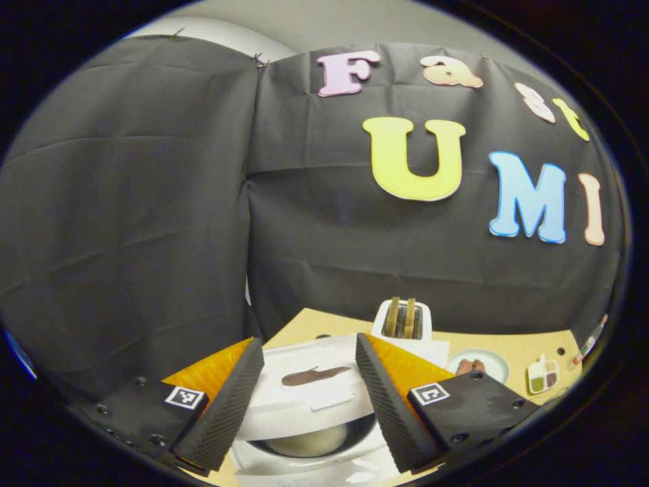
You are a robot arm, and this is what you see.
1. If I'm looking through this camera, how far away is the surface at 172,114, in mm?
521 millimetres
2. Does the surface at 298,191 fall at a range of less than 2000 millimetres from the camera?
yes
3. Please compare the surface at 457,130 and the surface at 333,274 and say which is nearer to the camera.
the surface at 457,130
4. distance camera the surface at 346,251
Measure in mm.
785 millimetres
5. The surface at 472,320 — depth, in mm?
614 millimetres
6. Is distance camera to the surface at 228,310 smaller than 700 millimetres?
no
